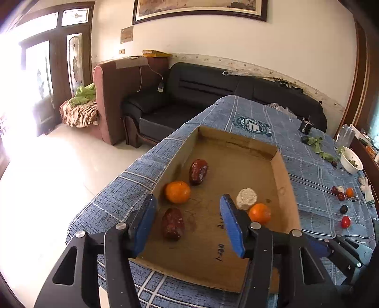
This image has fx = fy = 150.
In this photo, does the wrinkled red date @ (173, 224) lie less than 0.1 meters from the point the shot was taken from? no
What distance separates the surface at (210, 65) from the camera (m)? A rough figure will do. It's 1.45 meters away.
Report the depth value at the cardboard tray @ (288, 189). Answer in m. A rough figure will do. Roughly 0.21 meters from the viewpoint.
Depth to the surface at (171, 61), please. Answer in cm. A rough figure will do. The camera is 160 centimeters from the surface at (171, 61).
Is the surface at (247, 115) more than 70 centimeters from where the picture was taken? no
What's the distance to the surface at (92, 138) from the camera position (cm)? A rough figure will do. That's 157 centimeters.
